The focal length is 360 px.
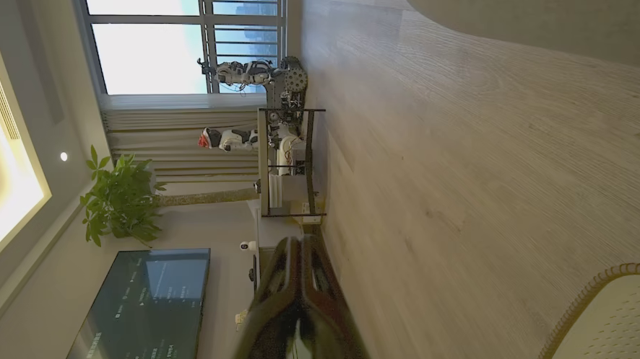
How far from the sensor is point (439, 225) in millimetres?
1014

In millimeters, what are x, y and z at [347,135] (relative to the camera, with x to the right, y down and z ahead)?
(144, -234, 1962)

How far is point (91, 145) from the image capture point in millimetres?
3804

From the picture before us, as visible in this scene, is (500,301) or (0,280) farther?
(0,280)

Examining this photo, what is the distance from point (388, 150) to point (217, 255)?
2.05 m

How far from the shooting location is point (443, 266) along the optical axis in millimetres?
994

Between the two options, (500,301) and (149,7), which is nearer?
(500,301)

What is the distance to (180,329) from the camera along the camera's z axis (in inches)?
90.94

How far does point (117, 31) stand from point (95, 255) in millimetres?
2232

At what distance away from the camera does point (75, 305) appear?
8.468ft

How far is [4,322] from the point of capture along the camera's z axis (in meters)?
2.44

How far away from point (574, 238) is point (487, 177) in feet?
0.78

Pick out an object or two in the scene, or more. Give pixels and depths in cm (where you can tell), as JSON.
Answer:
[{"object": "potted plant", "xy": [120, 197], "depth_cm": 330.3}, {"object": "television", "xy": [138, 319]}]

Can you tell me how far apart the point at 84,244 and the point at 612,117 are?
3.73 metres

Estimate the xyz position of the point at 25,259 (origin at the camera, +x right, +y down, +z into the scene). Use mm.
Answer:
(-2541, 691, 2916)

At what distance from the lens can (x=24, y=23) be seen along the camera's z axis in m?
3.05

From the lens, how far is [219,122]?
12.209 ft

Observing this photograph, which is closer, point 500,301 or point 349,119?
point 500,301
